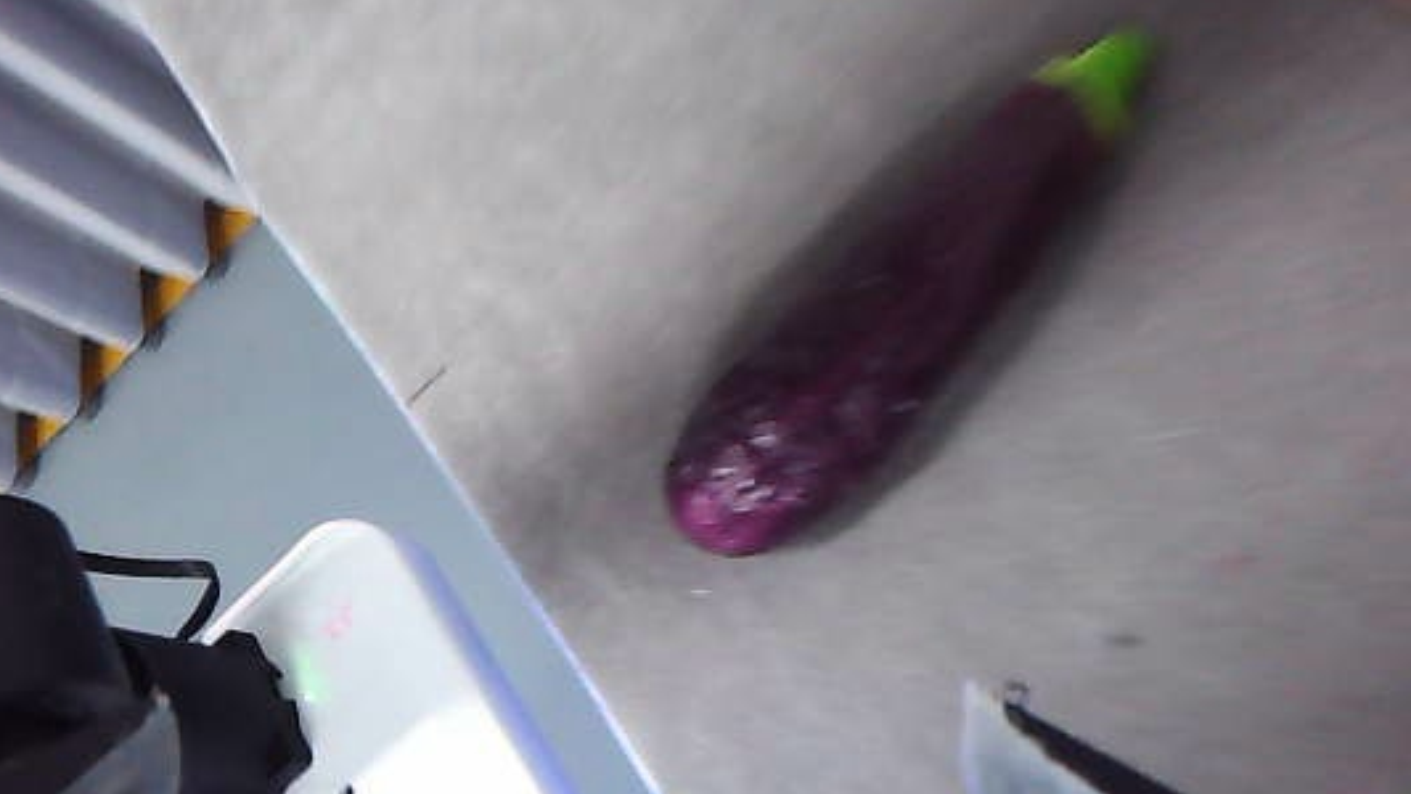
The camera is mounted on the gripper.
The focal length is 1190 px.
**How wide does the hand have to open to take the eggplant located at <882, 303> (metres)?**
Close to 0.037 metres.

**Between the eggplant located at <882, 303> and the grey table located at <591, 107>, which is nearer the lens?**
the eggplant

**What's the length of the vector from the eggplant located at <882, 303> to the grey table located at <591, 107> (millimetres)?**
142 millimetres

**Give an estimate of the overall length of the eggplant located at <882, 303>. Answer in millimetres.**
Around 163 millimetres, longest side.

